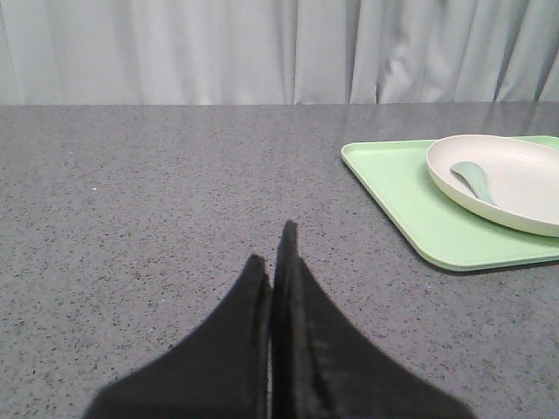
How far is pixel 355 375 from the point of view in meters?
0.066

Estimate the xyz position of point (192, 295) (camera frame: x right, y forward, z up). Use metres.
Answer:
(-0.070, 0.345, -0.085)

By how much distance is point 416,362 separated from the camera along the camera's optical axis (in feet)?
0.995

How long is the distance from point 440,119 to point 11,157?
66.0 cm

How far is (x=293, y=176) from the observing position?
1.748ft

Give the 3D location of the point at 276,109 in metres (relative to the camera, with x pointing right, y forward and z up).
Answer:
(-0.007, 0.750, 0.141)

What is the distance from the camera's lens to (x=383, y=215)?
1.533ft

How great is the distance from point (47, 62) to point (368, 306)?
602mm

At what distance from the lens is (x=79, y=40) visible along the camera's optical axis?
2.144ft

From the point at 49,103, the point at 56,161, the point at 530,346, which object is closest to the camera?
the point at 530,346

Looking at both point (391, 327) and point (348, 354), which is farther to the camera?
point (391, 327)

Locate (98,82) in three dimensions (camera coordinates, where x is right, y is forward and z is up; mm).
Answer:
(-291, 691, 173)

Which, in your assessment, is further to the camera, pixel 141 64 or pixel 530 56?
pixel 530 56

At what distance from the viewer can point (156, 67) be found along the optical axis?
2.295 feet

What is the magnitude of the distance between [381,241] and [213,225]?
16.8cm

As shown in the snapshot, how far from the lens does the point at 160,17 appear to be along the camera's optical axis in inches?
26.09

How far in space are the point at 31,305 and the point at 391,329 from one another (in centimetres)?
27.3

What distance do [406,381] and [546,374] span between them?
1.002ft

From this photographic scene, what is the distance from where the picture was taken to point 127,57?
0.681 meters

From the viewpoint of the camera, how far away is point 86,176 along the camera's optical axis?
0.500 m

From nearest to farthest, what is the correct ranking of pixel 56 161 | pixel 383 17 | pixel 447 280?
pixel 447 280, pixel 56 161, pixel 383 17

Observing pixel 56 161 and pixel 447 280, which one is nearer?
pixel 447 280

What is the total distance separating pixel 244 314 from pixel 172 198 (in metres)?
0.400
